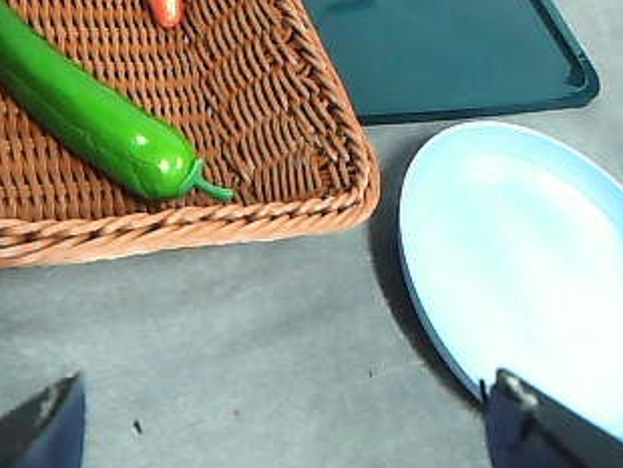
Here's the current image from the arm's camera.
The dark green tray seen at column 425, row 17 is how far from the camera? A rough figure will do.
About 57cm.
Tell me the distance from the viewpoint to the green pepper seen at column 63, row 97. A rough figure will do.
About 36cm.
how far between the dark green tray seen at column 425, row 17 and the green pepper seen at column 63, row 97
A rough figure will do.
About 28cm.
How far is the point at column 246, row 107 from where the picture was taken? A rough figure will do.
About 42cm.
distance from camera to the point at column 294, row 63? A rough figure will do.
About 41cm.
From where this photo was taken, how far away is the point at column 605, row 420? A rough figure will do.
About 46cm.
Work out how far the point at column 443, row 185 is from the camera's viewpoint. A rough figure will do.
About 50cm.
